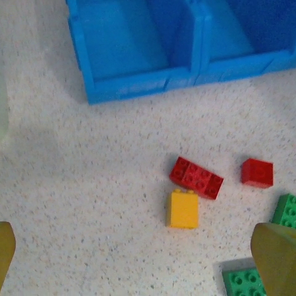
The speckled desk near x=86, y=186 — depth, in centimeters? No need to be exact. I'd say 31 cm.
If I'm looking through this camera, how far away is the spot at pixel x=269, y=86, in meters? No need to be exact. That's 0.40 m.
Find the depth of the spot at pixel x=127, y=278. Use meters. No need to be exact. Estimated at 0.28 m.
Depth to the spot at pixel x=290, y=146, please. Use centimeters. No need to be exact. It's about 36 cm away.
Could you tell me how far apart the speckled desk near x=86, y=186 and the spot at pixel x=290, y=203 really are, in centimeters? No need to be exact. Estimated: 26 cm.
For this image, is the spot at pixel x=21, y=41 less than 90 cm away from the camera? Yes
